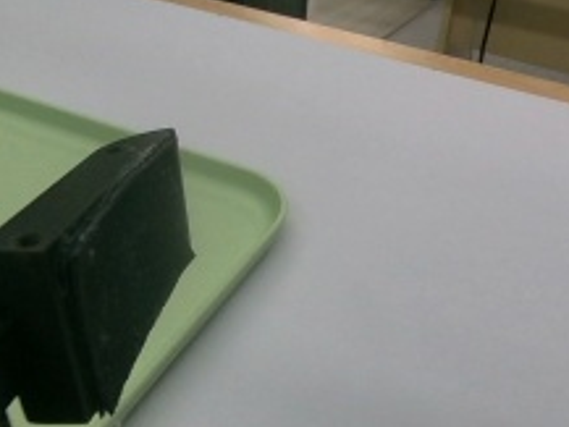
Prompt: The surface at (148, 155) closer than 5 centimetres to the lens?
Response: No

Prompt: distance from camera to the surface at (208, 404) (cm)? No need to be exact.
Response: Around 19 centimetres

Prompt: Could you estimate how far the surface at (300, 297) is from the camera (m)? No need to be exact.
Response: Around 0.23 metres

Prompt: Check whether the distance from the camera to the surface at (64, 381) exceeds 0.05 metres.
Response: Yes

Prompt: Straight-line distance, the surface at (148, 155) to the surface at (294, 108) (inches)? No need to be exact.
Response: Around 11 inches

